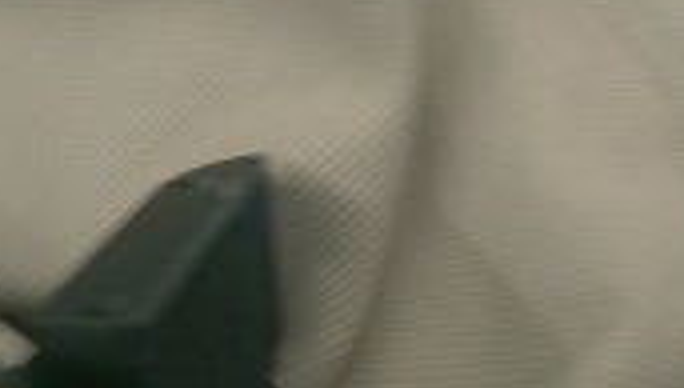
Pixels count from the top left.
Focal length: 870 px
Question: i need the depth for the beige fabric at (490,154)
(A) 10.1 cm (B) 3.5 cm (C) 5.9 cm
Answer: (A)

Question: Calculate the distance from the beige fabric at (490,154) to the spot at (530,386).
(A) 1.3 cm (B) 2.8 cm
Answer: (B)

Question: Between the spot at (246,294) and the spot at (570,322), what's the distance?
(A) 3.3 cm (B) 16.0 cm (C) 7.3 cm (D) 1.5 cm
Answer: (A)

